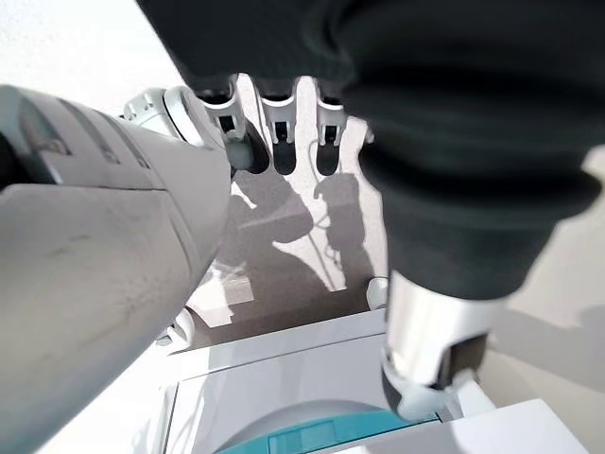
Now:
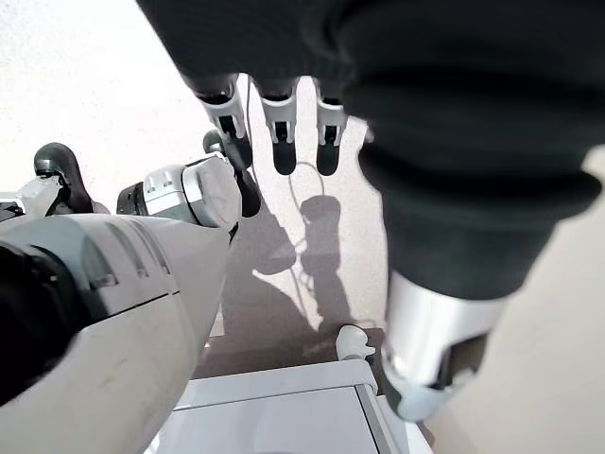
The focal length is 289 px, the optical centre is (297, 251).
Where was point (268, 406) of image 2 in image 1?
[305, 358]
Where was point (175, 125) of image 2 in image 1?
[171, 81]
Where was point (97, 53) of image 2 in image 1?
[81, 13]
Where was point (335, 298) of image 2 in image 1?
[359, 250]
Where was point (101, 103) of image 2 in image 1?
[93, 69]
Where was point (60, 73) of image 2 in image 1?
[47, 42]
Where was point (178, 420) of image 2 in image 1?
[219, 379]
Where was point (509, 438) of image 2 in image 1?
[561, 365]
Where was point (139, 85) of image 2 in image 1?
[128, 42]
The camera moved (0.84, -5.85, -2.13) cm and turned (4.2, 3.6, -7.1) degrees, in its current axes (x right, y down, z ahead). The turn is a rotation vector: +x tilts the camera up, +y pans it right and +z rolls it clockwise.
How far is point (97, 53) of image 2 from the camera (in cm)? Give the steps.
In image 1: (81, 13)
Lens distortion: small
Corrected for the turn = (81, 13) rotated by (-4.2, -3.6, 7.1) degrees = (96, 12)
Shift in y = 12 - 53 = -41 px
Pixels from centre = 12 - 251 = -239 px
Depth = (focal length * move down - pixels from centre * move ahead) / shift = (289 * (-5.85) - (-239) * (-2.13)) / (-41) = (-1690.65 - 509.07) / (-41) = -2199.72 / (-41) = 53.7 cm
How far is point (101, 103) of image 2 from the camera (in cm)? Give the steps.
In image 1: (93, 69)
Lens distortion: small
Corrected for the turn = (93, 69) rotated by (-4.2, -3.6, 7.1) degrees = (98, 66)
Shift in y = 66 - 103 = -37 px
Pixels from centre = 66 - 251 = -185 px
Depth = (focal length * move down - pixels from centre * move ahead) / shift = (289 * (-5.85) - (-185) * (-2.13)) / (-37) = (-1690.65 - 394.05) / (-37) = -2084.7 / (-37) = 56.3 cm
